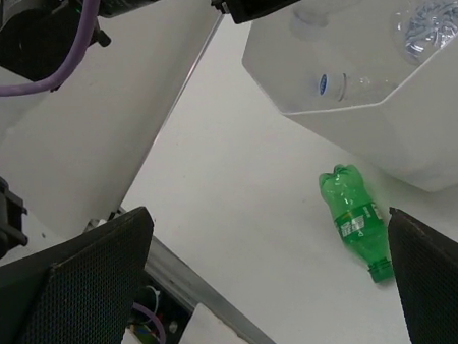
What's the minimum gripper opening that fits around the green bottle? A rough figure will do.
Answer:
6 cm.
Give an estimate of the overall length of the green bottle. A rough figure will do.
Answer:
16 cm.
